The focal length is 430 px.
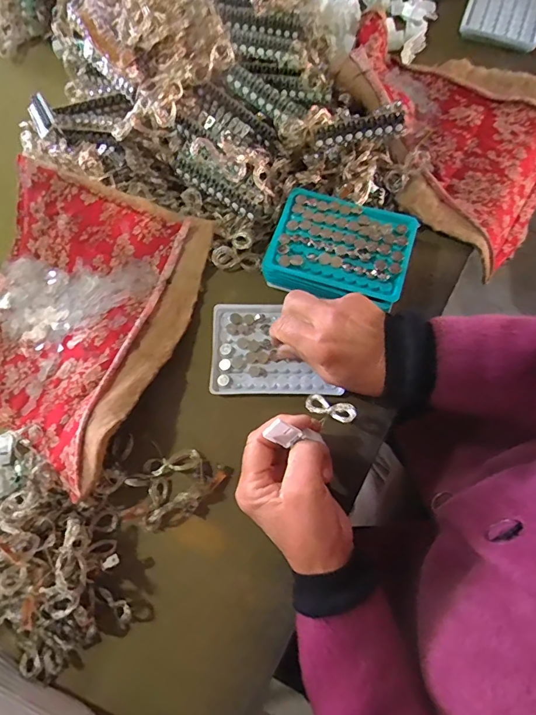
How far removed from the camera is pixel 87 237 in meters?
0.428

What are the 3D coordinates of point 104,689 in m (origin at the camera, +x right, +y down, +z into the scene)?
(-0.134, 0.271, 0.352)

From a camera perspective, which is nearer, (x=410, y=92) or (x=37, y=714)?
(x=37, y=714)

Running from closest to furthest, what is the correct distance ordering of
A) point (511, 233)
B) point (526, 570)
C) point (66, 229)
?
point (526, 570)
point (66, 229)
point (511, 233)

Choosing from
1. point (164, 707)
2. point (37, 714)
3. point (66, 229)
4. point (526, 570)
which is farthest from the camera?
point (66, 229)

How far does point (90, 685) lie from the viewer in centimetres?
35.2

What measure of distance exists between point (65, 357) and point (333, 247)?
0.912 ft

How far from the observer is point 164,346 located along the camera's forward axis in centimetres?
41.7

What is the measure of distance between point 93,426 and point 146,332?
0.347 ft

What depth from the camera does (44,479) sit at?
36.3 cm

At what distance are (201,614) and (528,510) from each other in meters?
0.278

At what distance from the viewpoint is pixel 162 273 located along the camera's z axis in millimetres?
449

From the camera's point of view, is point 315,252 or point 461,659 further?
point 315,252

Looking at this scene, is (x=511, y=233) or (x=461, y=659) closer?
(x=461, y=659)

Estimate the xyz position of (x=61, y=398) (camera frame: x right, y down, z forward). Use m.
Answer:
(-0.191, 0.037, 0.397)

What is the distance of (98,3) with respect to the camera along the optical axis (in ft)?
1.356

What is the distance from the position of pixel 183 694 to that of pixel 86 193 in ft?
1.481

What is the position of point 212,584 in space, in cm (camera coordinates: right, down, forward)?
(-4.8, 19.8, 37.5)

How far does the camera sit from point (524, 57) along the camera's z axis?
0.551m

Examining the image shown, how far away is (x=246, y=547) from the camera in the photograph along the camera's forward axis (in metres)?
0.380

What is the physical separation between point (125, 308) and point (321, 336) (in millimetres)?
203

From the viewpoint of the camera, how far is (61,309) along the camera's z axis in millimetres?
431

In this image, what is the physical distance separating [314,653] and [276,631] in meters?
0.060
